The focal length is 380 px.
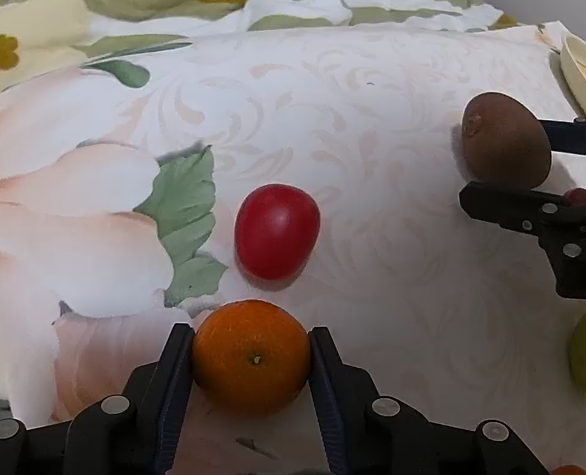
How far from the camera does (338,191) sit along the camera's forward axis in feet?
0.54

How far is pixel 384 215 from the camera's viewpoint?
166 mm

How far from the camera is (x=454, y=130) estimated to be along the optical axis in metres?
0.20

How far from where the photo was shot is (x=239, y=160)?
0.16 meters

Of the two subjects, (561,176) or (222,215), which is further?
(561,176)

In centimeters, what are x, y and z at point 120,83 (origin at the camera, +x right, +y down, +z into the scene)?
(-8.6, -7.9, 16.4)

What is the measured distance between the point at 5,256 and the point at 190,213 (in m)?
0.08

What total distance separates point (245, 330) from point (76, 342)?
0.214 feet

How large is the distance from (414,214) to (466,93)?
0.400 feet

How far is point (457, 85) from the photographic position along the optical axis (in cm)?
22.7

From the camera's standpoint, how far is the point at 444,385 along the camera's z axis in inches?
5.50

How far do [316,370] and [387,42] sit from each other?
22.2cm

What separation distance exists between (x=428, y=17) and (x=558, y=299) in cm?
60.6

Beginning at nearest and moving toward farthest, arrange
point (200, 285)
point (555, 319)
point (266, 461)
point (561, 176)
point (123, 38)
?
point (266, 461) < point (200, 285) < point (555, 319) < point (561, 176) < point (123, 38)

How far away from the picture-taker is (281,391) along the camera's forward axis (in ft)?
0.32

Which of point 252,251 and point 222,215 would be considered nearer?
point 252,251

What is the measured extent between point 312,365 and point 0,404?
0.37 m

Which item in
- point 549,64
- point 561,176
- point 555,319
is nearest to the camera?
point 555,319

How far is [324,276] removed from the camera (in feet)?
0.48

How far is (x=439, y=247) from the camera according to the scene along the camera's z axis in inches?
6.54

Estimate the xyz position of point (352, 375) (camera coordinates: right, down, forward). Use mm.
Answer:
(16, 36, 92)

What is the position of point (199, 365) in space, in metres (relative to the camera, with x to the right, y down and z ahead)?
(-0.026, 0.037, 0.100)
